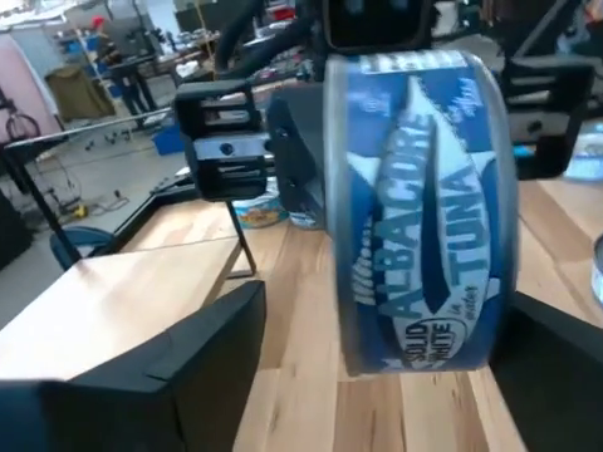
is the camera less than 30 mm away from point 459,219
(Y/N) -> N
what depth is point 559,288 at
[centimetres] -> ~29.2 cm
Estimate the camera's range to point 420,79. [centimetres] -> ~7.3 cm
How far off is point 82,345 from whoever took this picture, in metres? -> ~0.328 m
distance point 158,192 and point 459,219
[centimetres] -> ~69.8 cm
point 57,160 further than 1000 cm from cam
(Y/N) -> N
